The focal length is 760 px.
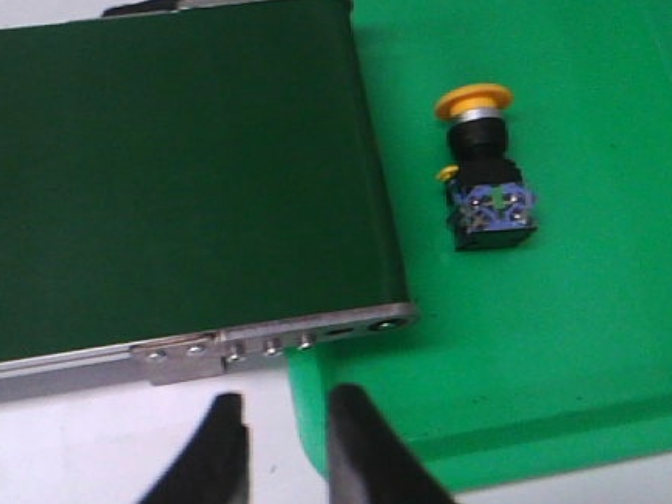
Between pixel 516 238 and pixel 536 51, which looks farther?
pixel 536 51

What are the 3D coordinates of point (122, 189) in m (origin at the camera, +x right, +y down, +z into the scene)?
(-0.087, -0.026, 0.307)

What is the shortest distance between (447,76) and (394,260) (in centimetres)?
15.7

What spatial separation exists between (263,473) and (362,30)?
24.4 cm

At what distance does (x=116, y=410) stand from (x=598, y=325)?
0.759 ft

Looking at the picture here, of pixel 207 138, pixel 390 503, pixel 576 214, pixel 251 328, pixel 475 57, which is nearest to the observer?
pixel 390 503

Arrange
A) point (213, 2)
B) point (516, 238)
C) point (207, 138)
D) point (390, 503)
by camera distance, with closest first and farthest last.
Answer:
point (390, 503) < point (207, 138) < point (213, 2) < point (516, 238)

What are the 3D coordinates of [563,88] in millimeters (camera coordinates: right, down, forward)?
(124, -90, 427)

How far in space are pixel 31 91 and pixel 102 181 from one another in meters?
0.053

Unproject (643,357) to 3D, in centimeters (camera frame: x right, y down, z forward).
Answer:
(14.5, 5.0, 37.4)

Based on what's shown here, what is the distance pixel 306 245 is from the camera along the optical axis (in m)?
0.307

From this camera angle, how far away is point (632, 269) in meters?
0.391

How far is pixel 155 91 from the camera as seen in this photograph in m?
0.324

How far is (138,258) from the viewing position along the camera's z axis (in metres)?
0.297

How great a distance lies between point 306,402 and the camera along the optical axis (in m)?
0.324

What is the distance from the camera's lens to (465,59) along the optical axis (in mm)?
429

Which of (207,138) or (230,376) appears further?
(230,376)

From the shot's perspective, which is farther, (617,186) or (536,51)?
(536,51)

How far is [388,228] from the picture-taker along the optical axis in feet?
1.032

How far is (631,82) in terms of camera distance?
43.2 cm

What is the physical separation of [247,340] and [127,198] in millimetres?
77

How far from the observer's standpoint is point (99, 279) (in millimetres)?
292

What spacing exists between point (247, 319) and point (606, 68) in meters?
0.264
